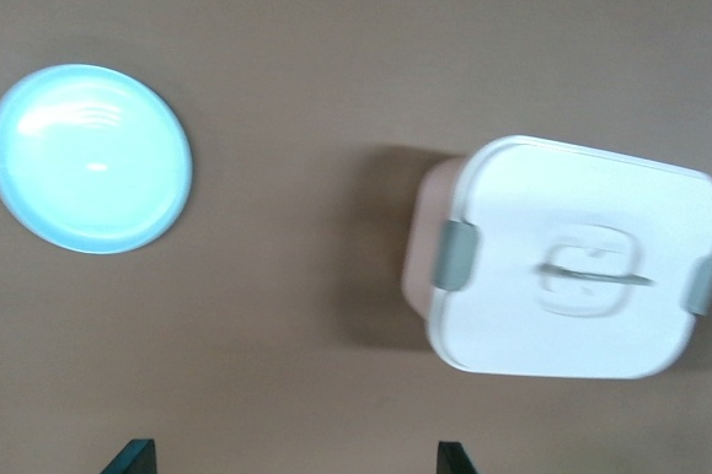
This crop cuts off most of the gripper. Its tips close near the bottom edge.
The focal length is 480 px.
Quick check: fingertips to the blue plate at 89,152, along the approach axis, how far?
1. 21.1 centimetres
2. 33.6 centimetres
2. 33.6 centimetres
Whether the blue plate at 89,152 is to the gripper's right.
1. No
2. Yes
1. No
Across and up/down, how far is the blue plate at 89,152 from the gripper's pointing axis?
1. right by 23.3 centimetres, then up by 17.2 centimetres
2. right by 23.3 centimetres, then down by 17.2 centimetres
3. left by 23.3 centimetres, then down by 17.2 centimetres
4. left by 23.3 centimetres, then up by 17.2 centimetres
4. left by 23.3 centimetres, then up by 17.2 centimetres
